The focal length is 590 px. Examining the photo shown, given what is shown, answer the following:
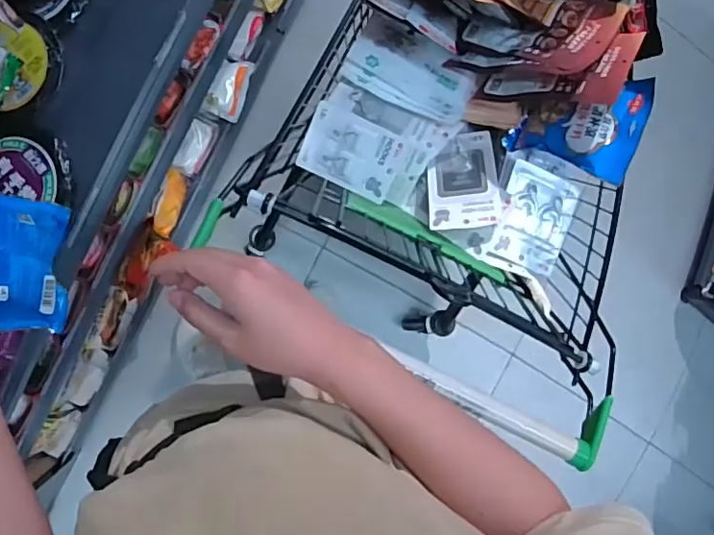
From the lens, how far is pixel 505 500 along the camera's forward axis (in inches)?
16.22

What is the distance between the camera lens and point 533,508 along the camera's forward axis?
1.344ft

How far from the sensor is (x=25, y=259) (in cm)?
56.5

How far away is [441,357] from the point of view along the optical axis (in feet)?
5.266

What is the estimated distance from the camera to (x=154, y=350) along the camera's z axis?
4.922ft

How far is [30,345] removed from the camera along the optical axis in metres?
0.827

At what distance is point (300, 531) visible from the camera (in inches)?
12.34
